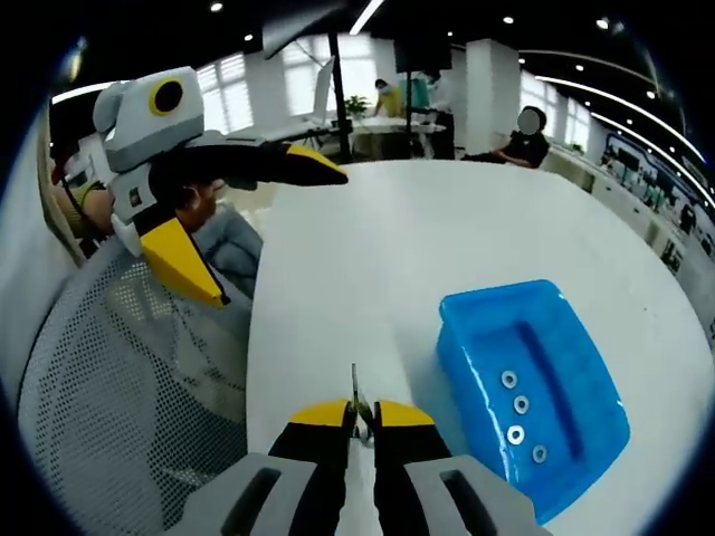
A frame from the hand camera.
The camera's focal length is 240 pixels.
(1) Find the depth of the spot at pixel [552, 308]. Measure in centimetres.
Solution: Around 15.6 cm.
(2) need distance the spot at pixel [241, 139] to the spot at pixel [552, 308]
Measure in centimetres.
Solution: Around 29.0 cm.
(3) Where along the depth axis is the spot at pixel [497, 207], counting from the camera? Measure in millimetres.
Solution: Around 387 mm.
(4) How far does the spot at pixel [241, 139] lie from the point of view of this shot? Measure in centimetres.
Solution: Around 13.7 cm.
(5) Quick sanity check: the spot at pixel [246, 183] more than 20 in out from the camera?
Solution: Nope.
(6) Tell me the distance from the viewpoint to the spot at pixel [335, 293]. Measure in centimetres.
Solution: Around 24.2 cm.
